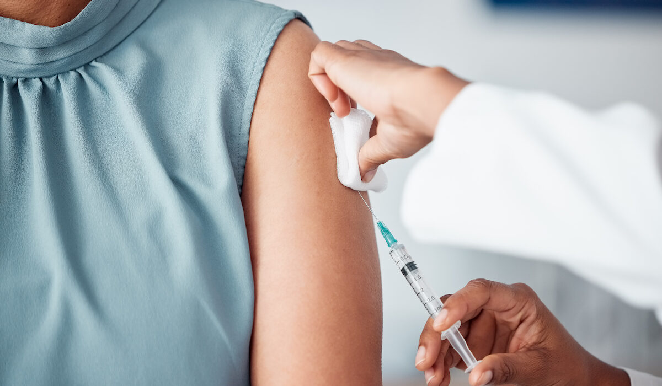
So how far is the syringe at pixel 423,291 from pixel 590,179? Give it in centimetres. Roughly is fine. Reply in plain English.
Somewhere around 16 cm.
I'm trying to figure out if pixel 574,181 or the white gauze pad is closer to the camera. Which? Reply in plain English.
That would be pixel 574,181.
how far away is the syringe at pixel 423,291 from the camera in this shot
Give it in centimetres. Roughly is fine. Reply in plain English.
51 cm from the camera.
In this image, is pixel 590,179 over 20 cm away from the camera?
Yep.
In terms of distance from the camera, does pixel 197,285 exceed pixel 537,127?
Yep.
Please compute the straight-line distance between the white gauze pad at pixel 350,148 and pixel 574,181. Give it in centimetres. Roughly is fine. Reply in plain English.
Straight line: 18 cm.
